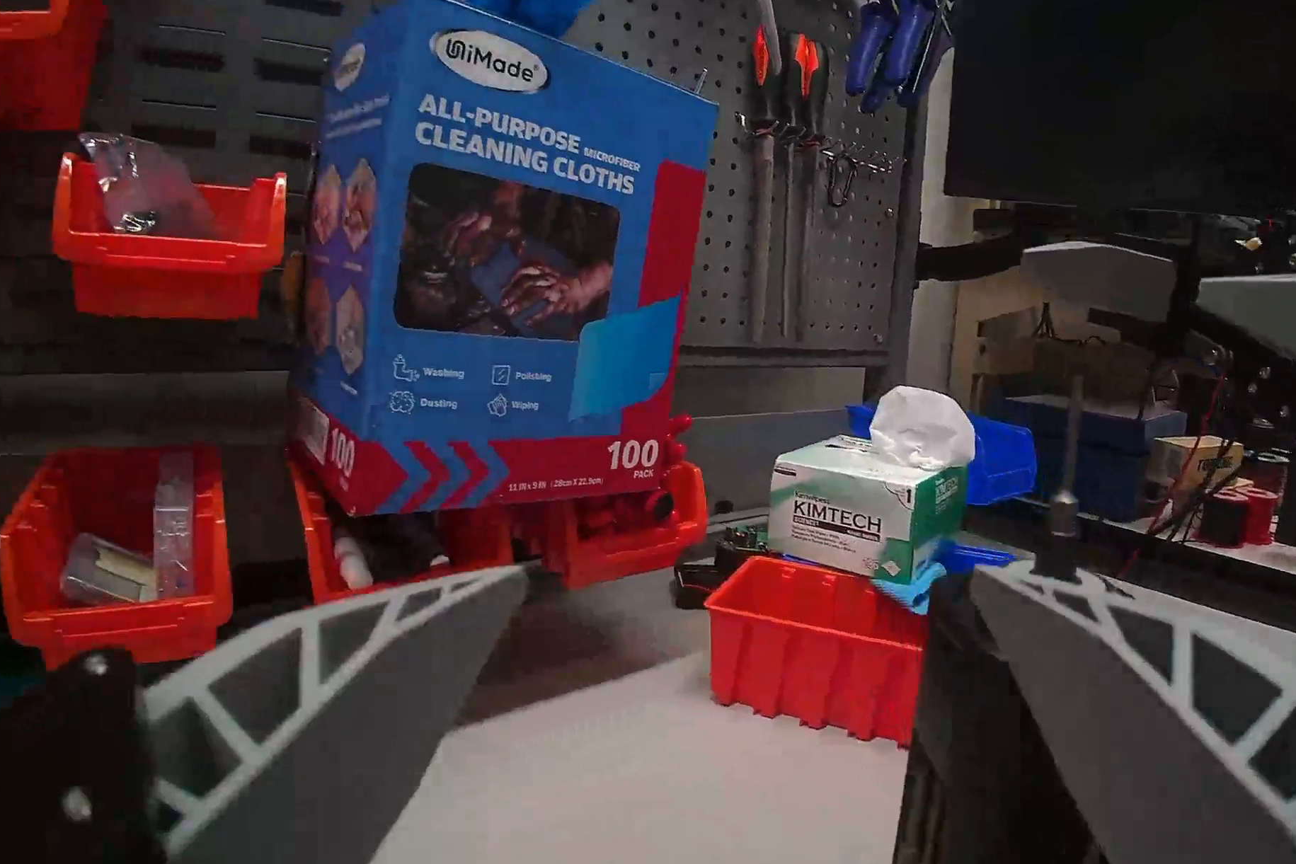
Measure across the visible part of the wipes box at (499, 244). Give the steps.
True span ≈ 23.3 cm
Edges: (463, 506), (530, 30)
Apparent span = √((530 - 463)² + (506 - 30)²) = 481 px
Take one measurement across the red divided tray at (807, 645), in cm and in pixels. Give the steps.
True span ≈ 10.7 cm
Edges: (797, 717), (833, 571)
Apparent span = √((833 - 797)² + (717 - 571)²) = 150 px
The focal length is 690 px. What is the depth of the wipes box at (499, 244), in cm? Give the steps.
Distance from the camera = focal length · true span / apparent span = 690 · 23.3 / 481 = 33.4 cm
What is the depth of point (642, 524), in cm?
43.8
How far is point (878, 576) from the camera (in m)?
0.490
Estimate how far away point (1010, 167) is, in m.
0.595
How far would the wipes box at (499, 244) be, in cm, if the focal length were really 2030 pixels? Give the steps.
Distance from the camera = focal length · true span / apparent span = 2030 · 23.3 / 481 = 98.3 cm
